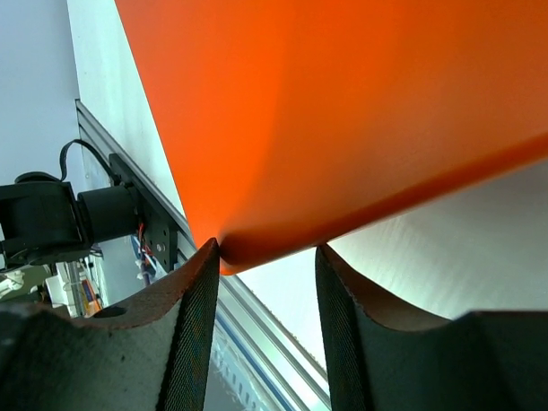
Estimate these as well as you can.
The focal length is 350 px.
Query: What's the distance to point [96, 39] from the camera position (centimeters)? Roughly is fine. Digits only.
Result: 45
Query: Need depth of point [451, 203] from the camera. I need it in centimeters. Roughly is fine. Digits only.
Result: 13
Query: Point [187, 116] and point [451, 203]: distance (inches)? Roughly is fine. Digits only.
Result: 4
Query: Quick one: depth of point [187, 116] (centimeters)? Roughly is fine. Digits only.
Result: 15
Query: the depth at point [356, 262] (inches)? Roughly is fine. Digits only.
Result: 7
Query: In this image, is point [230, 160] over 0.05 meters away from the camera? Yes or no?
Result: Yes
